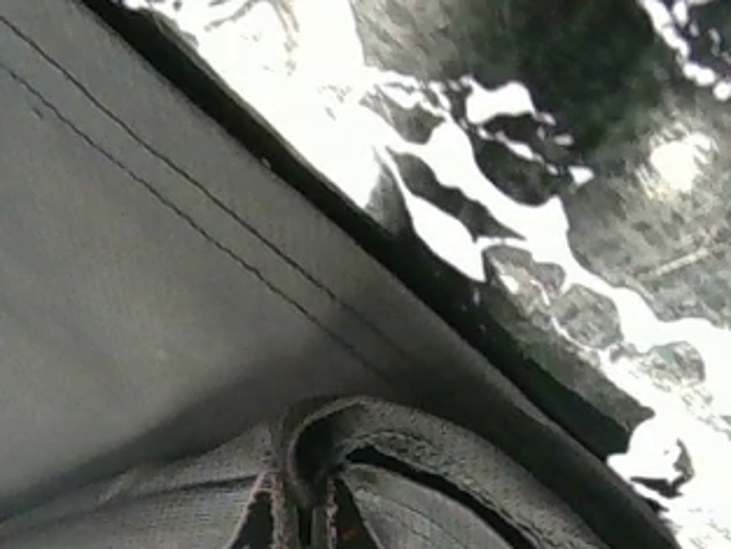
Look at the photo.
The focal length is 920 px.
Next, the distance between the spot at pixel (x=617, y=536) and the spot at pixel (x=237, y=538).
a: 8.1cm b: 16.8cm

a

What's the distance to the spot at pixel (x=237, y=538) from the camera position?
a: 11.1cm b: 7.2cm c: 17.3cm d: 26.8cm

a

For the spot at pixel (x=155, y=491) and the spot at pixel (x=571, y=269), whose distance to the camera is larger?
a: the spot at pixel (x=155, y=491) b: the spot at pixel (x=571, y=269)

a

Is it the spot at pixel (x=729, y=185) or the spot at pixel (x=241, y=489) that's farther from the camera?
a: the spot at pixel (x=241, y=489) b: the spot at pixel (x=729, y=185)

a

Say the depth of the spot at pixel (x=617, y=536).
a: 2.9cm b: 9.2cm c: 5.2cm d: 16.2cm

d

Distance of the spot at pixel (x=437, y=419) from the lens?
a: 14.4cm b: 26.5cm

a

